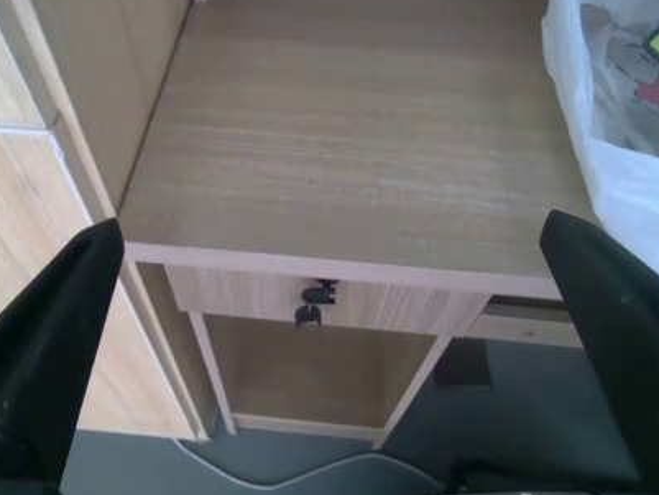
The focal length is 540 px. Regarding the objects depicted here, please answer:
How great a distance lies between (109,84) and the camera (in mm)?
379

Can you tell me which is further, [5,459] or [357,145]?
[357,145]

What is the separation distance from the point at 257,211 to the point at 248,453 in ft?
2.30

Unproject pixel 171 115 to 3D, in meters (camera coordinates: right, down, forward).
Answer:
(-0.143, -0.119, 0.478)

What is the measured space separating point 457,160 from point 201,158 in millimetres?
221

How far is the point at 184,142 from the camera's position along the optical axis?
0.46 metres

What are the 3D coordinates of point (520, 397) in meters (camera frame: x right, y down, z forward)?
(0.372, 0.296, 1.097)

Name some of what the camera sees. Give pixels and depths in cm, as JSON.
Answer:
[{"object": "bag", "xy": [658, 181], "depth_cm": 36.7}]

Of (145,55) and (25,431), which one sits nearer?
(25,431)

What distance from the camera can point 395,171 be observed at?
18.34 inches

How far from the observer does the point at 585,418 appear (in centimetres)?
108.8

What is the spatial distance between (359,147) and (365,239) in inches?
3.86

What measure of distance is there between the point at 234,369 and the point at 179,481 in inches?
9.51

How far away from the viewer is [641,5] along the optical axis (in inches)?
21.91

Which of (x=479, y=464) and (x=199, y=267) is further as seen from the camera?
(x=479, y=464)

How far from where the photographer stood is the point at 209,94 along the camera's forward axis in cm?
49.8

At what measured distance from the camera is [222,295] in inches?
19.10

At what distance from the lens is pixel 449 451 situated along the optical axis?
3.368ft
